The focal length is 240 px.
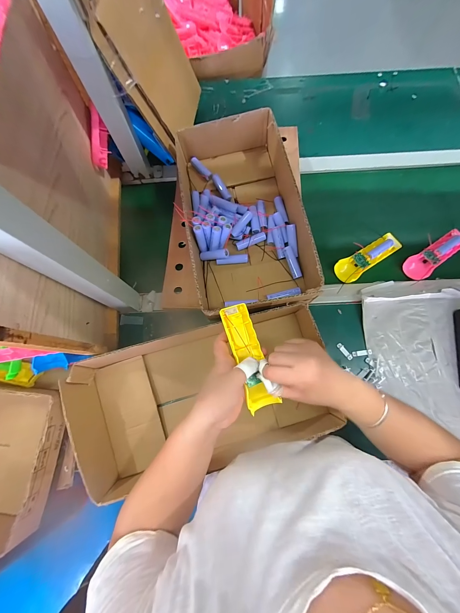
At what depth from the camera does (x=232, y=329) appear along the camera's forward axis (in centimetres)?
35.3

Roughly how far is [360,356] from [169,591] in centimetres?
43.6

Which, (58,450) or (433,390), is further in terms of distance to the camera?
(433,390)

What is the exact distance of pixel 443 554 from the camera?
0.18 m

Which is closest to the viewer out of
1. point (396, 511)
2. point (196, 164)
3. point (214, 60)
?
point (396, 511)

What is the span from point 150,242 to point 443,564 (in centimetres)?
78.2

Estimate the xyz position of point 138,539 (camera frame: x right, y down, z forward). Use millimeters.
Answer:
(-107, 271, 276)

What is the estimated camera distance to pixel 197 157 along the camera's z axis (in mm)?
560

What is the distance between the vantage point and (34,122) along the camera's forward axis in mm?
314

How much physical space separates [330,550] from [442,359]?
1.436 feet

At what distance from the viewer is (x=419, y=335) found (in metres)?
0.48

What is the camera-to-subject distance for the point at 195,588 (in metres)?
0.19

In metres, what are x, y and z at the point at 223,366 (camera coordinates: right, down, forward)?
(-0.009, 0.081, 0.319)

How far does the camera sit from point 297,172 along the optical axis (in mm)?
556

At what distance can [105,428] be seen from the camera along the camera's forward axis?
43.4cm

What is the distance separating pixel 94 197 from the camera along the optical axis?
477 mm

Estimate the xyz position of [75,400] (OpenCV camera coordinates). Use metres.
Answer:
(-0.261, 0.159, 0.399)

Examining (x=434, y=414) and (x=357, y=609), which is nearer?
(x=357, y=609)

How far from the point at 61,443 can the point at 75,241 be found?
0.35 metres

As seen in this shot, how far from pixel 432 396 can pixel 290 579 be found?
17.13 inches

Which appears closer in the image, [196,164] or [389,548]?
[389,548]

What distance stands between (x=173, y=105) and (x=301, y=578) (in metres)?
0.77

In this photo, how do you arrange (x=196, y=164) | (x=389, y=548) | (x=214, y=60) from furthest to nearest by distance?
(x=214, y=60) > (x=196, y=164) > (x=389, y=548)
